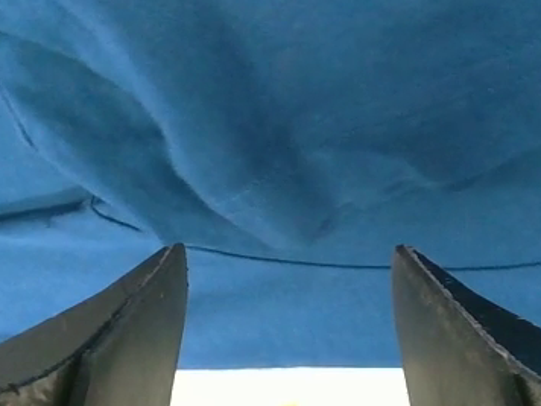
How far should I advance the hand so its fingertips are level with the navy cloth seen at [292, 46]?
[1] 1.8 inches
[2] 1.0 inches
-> 1
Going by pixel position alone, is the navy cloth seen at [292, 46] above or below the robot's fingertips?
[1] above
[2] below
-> 1
